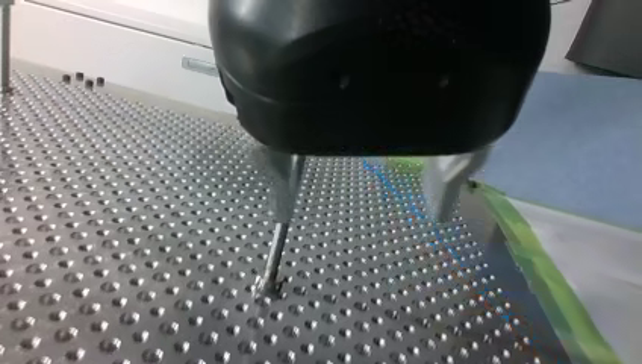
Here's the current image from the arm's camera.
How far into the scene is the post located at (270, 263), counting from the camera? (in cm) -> About 28 cm.
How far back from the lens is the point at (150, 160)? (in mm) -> 426 mm, roughly.
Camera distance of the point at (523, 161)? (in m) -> 0.87 m.
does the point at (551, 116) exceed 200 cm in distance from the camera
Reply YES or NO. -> NO
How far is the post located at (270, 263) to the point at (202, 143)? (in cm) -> Looks like 27 cm.
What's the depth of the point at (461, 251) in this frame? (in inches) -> It's about 16 in away.
